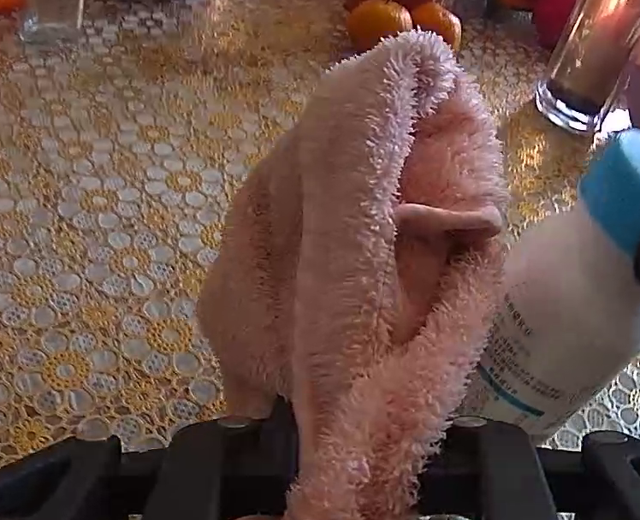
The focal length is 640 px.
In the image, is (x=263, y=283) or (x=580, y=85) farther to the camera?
(x=580, y=85)

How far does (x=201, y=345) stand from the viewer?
0.892 feet

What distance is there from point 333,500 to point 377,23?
0.44 metres

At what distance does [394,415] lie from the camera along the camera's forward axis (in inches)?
4.18

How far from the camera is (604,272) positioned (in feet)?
0.49

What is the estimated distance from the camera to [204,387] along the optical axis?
258 mm

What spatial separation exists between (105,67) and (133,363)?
238mm

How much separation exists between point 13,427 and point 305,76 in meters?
0.32

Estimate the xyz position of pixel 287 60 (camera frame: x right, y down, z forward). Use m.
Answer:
(-0.025, -0.149, 0.462)

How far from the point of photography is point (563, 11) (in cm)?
59.4

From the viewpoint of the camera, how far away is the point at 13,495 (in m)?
0.08

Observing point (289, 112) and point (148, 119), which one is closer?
point (148, 119)

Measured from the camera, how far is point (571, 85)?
474mm

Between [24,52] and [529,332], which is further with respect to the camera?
[24,52]

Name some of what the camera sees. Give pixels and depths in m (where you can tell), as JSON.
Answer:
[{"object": "glass jar", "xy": [606, 20]}, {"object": "fluffy pink towel", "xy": [366, 251], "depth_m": 0.117}, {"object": "bottle", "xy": [571, 327], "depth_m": 0.159}]

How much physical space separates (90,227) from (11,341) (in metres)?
0.08

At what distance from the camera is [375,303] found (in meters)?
0.12

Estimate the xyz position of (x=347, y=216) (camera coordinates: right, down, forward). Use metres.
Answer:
(0.005, -0.008, 0.118)
